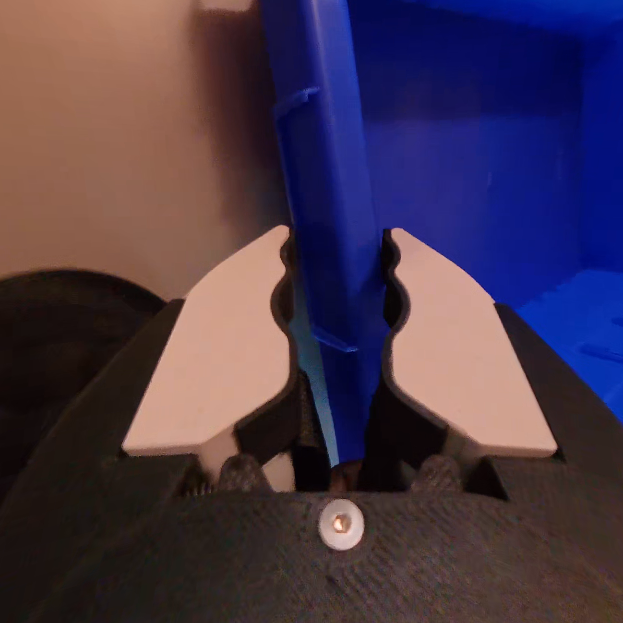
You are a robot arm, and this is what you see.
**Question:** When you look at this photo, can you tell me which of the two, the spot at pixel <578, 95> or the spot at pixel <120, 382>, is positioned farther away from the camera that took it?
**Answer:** spot at pixel <578, 95>

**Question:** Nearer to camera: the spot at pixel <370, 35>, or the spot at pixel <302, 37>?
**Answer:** spot at pixel <302, 37>

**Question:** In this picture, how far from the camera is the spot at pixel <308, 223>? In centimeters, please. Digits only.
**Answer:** 12.2

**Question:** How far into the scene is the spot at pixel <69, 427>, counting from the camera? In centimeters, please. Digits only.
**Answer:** 7.2

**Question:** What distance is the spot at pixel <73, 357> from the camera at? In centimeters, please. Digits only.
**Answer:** 11.2

